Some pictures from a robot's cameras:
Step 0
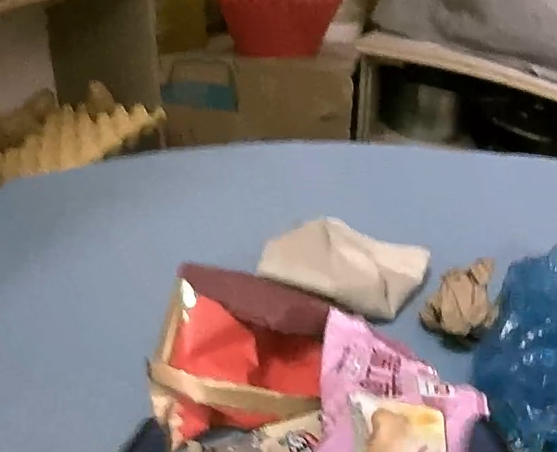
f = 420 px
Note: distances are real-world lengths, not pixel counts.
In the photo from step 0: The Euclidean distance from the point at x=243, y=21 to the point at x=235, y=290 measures 63.7 cm.
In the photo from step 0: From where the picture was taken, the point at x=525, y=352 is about 13.8 cm away.
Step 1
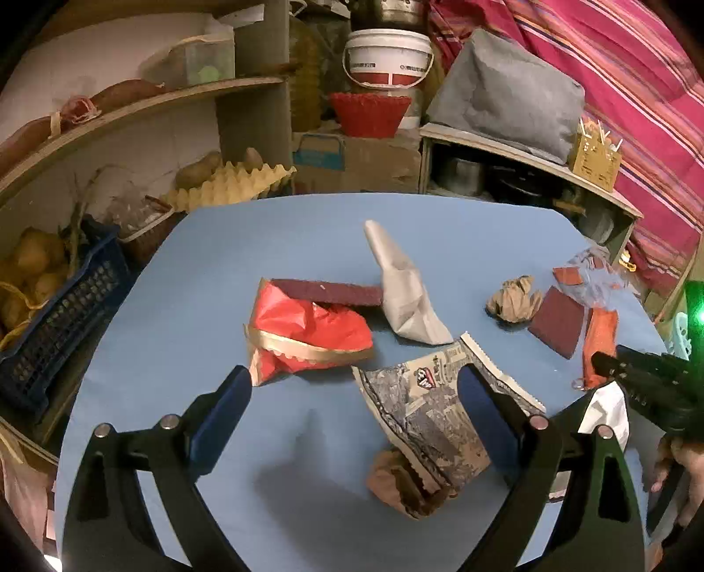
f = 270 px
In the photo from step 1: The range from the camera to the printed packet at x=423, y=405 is 14.0 cm.
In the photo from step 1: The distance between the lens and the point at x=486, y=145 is 57.6 cm.
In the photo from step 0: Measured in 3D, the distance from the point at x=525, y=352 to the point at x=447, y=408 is 5.5 cm.
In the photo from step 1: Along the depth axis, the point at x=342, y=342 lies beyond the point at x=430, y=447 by 5.9 cm.
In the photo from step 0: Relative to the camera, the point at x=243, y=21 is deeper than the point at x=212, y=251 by 38.5 cm.
